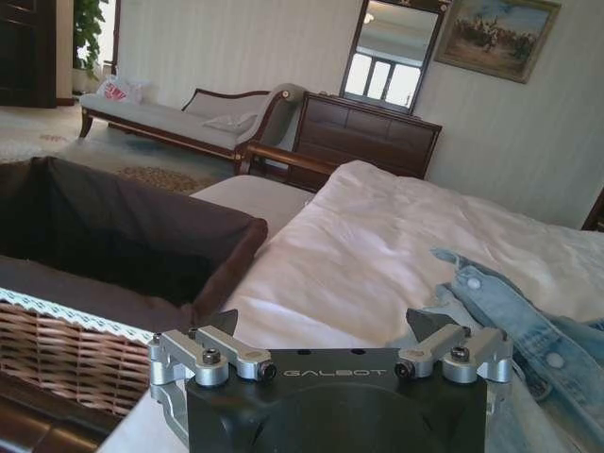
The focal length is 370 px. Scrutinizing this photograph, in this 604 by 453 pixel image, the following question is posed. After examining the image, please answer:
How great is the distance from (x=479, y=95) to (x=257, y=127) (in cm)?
203.2

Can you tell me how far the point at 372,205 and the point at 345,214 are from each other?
0.195m

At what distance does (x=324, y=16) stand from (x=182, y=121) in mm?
1617

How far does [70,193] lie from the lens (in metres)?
0.661

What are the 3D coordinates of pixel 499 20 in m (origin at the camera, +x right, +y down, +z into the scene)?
(1.667, -1.794, 3.127)

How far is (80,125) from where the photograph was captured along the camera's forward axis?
3899 millimetres

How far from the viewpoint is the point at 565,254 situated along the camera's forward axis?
1.159m

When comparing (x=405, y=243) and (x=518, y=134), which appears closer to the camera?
(x=405, y=243)

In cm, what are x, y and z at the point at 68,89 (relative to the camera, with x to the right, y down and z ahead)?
(-295.9, -179.3, 464.3)

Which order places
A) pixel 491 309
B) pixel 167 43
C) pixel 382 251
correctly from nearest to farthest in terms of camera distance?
1. pixel 491 309
2. pixel 382 251
3. pixel 167 43

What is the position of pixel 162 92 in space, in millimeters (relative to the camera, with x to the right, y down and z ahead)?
(-1495, -1473, 3934)

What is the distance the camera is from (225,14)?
3580 millimetres

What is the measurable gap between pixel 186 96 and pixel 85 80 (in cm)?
232.7

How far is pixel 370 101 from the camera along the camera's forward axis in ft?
11.511

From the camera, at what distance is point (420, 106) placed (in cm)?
346.8

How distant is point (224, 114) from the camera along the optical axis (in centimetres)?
365.2

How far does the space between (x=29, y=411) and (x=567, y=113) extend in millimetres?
4071

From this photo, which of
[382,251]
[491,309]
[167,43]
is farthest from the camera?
[167,43]

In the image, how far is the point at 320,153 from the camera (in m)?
3.282

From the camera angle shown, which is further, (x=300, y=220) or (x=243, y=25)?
(x=243, y=25)

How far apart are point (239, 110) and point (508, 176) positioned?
2642mm

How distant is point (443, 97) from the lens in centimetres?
340.8

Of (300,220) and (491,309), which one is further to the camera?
(300,220)
